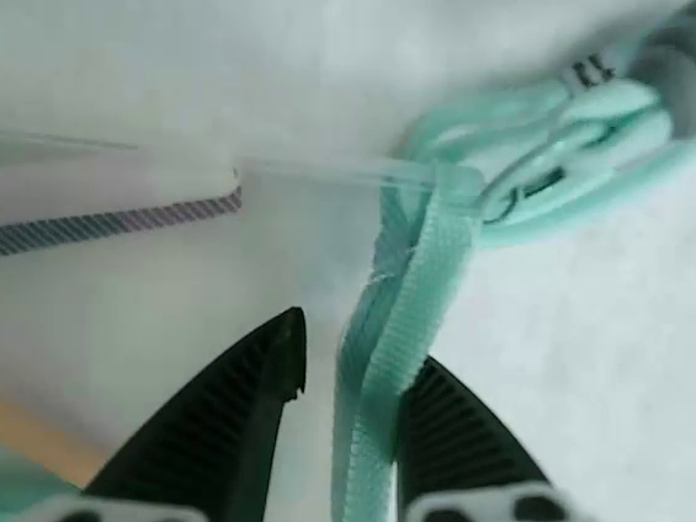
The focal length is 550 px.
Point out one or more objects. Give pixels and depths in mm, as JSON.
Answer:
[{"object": "pouch", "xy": [420, 266], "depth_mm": 109}]

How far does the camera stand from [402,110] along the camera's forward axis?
0.13 meters

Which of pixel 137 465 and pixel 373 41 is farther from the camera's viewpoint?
pixel 373 41

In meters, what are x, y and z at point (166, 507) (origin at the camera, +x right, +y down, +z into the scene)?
(-0.025, 0.034, 0.077)

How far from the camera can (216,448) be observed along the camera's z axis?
0.298 ft

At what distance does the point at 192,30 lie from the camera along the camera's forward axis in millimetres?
122

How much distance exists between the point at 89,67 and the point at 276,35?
4.4 cm

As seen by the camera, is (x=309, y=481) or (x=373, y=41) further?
(x=309, y=481)

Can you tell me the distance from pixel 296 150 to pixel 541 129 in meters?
0.06

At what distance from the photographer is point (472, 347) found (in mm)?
145

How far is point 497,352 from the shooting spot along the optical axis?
145 mm

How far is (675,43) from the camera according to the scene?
10.7 cm

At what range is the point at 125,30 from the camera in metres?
0.12

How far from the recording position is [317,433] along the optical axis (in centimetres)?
15.7

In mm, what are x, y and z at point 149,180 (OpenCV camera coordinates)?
(-47, -19, 132)

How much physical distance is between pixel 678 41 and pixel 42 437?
0.615ft

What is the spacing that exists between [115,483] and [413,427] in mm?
51

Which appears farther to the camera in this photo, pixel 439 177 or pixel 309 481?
pixel 309 481
